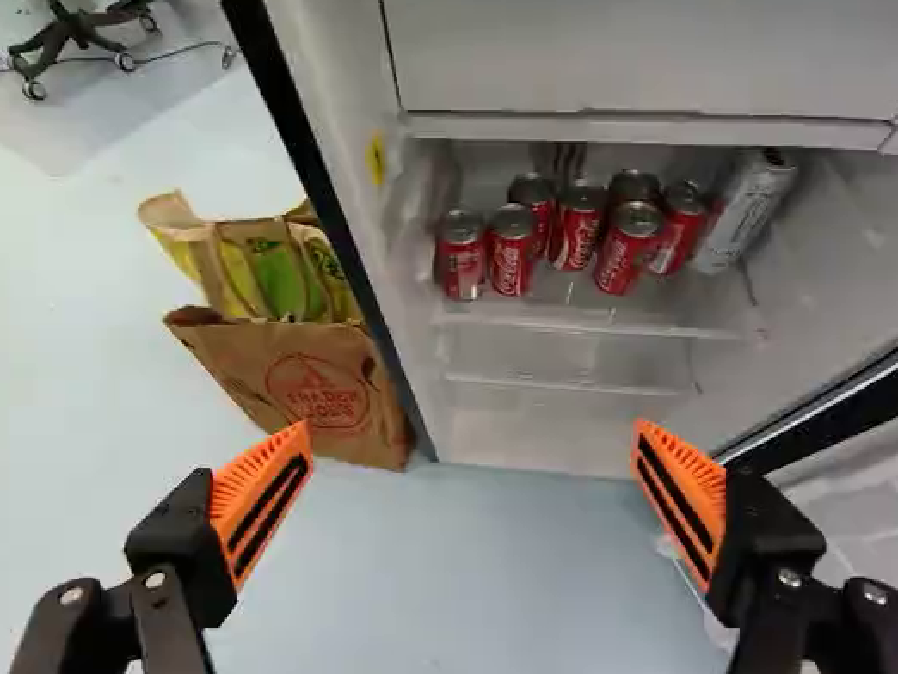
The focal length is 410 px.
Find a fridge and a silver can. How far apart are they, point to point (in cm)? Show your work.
Fridge: at (437, 54), depth ≈ 25.6 cm
Silver can: at (762, 177), depth ≈ 40.6 cm
Difference in the image plane ≈ 31.2 cm
Depth difference = 40.6 - 25.6 = 15.0 cm
Straight-line distance = √(difference in the image plane² + depth difference²) = √(31.2² + 15.0²) = 34.6 cm
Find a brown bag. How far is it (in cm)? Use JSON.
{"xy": [319, 372], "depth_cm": 64.3}
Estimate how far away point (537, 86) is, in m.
0.270
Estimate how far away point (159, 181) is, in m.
1.333
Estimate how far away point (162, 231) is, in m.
0.774
